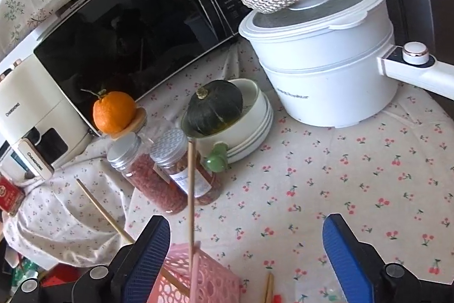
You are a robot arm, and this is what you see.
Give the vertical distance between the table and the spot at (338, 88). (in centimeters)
8.4 cm.
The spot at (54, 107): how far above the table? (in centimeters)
22.8 cm.
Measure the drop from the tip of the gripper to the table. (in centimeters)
18.3 cm.
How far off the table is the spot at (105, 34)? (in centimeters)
28.1 cm.
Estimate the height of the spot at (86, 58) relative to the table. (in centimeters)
26.6 cm.
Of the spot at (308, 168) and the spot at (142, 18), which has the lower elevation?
The spot at (308, 168).
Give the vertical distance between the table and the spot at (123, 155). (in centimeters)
14.4 cm.
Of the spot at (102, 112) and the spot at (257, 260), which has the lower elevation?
The spot at (257, 260).
